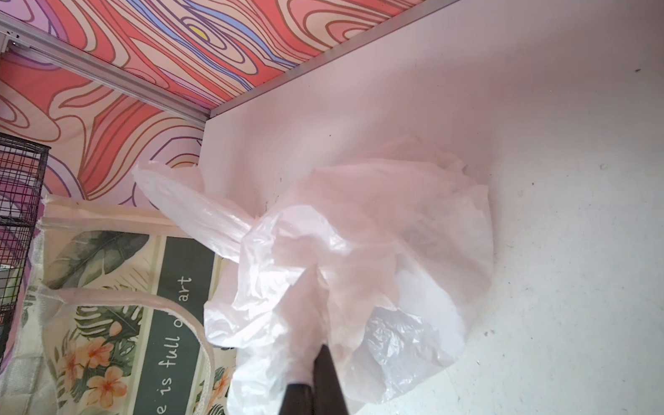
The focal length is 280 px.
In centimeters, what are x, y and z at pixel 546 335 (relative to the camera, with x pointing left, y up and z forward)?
(-14.9, -8.4, 20.9)

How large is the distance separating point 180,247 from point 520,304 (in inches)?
13.33

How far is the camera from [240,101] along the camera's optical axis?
2.014ft

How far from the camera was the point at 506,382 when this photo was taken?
21.9 cm

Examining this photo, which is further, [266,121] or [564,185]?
[266,121]

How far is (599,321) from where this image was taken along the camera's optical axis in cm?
19.4

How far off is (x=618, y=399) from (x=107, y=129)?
815mm

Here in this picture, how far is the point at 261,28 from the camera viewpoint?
0.423m

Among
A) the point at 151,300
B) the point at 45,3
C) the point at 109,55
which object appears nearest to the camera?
the point at 151,300

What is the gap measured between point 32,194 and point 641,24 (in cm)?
81.1

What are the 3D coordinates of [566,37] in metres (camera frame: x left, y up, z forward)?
(-0.184, 0.126, 0.232)

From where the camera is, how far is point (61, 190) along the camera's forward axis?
52.3cm

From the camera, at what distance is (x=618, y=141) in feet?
0.664

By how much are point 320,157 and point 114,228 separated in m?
0.254

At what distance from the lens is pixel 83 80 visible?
1.789ft

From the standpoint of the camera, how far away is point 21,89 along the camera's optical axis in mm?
478

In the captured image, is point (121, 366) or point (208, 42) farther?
point (208, 42)
